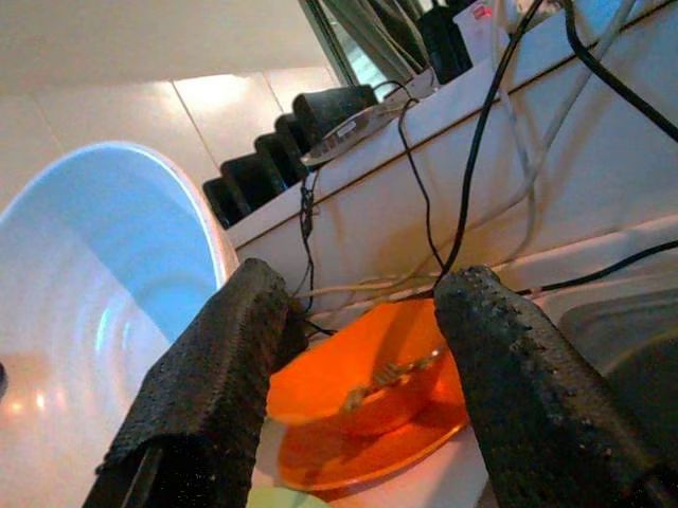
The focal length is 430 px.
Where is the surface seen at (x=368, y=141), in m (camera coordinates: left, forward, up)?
(-0.036, 0.499, 0.130)

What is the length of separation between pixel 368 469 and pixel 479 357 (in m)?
0.256

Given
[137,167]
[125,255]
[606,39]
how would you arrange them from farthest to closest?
1. [606,39]
2. [125,255]
3. [137,167]

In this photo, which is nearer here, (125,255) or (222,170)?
(125,255)

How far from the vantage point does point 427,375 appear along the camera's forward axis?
12.57 inches

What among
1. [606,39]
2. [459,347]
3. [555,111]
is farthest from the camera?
[555,111]

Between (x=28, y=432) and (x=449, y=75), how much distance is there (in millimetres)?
478

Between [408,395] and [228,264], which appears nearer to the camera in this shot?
[228,264]

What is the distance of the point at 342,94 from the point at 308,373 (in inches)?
17.62

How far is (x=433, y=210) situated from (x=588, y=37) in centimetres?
21.6

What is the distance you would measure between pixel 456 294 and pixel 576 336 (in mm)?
301

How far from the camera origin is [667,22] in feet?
1.013

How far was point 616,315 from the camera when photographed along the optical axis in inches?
13.18

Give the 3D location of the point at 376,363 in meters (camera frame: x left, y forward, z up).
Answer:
(-0.040, 0.431, -0.114)

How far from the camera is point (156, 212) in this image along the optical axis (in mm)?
186

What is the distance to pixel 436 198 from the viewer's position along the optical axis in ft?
1.558

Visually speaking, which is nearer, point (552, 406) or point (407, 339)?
point (552, 406)

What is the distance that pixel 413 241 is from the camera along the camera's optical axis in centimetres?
52.0

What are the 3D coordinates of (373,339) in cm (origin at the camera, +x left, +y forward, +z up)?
(-3.8, 44.4, -9.2)

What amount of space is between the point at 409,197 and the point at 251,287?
43.0cm

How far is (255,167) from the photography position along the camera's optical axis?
0.774 m

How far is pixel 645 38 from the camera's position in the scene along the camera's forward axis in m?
0.317

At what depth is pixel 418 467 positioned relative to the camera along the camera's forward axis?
29.0cm
